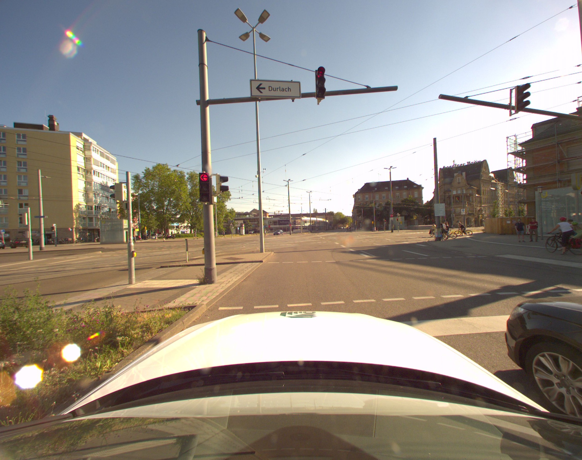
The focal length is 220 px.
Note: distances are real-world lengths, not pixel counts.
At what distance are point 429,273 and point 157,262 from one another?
40.9 feet

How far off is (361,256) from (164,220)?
6448 cm

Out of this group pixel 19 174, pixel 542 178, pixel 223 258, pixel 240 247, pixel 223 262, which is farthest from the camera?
pixel 19 174

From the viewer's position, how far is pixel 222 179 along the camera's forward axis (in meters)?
6.37

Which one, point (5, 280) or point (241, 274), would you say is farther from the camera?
point (5, 280)

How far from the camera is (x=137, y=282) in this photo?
23.3 ft

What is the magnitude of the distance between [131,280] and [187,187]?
2473 inches

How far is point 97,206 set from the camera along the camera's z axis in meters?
51.7

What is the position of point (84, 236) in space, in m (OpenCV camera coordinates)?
(-47.26, 1.73, 48.81)

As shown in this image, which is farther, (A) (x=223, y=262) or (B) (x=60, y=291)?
(A) (x=223, y=262)

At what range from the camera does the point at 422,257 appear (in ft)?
38.1

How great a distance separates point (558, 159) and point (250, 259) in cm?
3473

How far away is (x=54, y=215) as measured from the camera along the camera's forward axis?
44.2m

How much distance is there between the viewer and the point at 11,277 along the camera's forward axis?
8.63m

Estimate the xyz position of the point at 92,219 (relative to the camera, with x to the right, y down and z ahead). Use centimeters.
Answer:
(-4642, -200, 4985)

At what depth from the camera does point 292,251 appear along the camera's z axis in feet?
51.0

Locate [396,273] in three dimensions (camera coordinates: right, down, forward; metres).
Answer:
(3.48, 1.51, 7.45)

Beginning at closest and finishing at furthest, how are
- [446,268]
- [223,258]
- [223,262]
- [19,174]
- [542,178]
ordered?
[446,268]
[223,262]
[223,258]
[542,178]
[19,174]

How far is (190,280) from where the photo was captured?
6.94 meters

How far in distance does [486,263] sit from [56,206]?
67051 millimetres

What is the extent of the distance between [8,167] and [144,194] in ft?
77.6

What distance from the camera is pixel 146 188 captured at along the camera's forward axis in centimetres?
6153

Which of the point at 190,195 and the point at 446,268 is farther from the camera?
the point at 190,195
